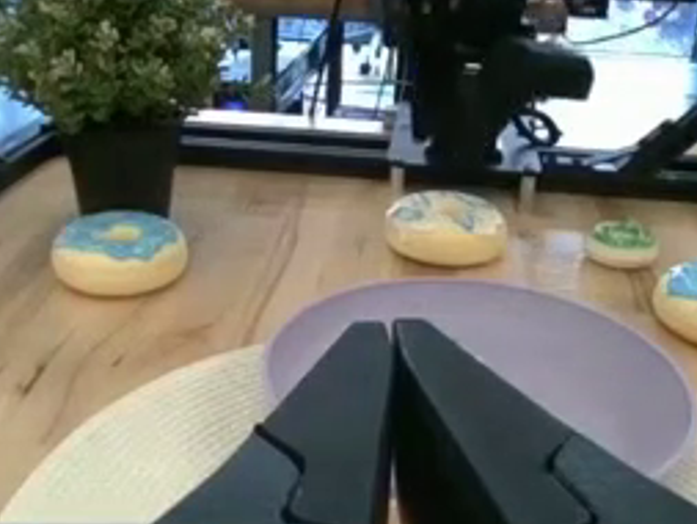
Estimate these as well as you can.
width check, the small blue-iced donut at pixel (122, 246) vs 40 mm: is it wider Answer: Yes
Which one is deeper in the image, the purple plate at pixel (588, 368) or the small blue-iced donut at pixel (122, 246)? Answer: The small blue-iced donut
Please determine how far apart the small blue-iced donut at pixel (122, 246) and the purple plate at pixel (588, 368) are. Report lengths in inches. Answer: 10.8 in
